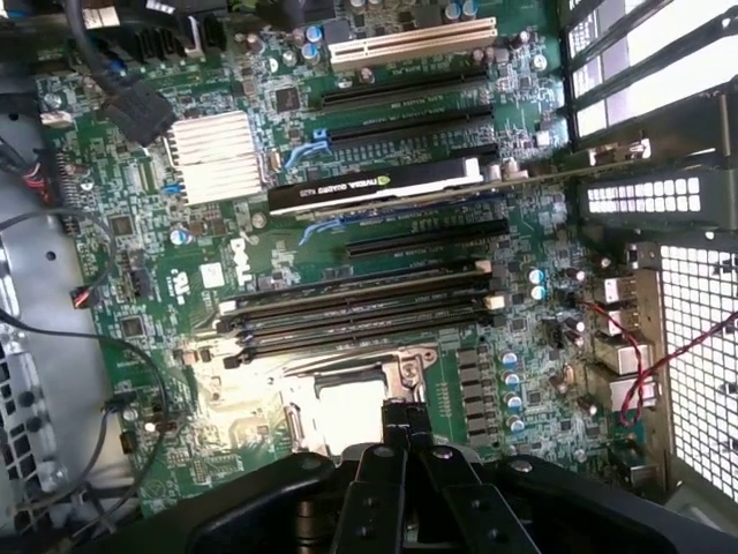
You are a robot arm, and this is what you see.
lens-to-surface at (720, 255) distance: 18.1 centimetres
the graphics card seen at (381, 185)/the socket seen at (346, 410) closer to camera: the graphics card
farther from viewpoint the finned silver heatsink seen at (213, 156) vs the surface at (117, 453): the surface at (117, 453)
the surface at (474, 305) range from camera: 25.5 centimetres
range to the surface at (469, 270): 23.6 centimetres
